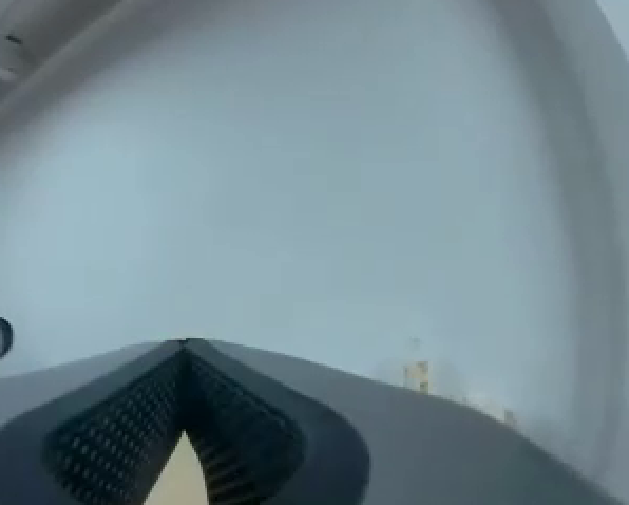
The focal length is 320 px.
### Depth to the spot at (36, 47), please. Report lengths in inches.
About 54.6 inches

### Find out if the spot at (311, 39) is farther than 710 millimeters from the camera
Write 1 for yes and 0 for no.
1

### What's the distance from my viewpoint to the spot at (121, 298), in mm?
About 1183 millimeters

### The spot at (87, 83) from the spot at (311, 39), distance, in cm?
About 135.1 centimeters

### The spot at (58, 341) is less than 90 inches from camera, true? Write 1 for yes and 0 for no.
1

